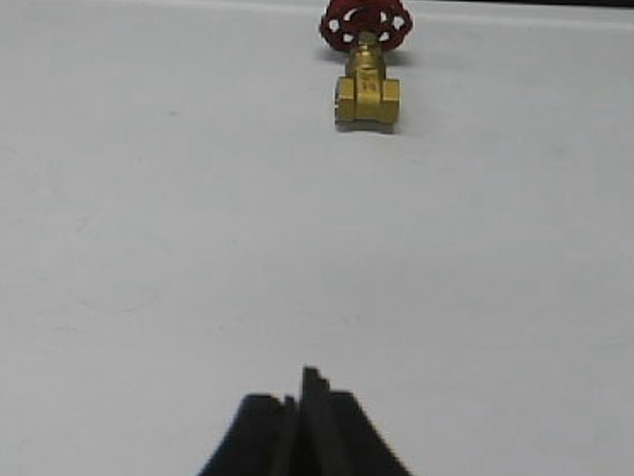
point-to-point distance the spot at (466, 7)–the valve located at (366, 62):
116mm
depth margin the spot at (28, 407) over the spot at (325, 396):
222mm
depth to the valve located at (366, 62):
461mm
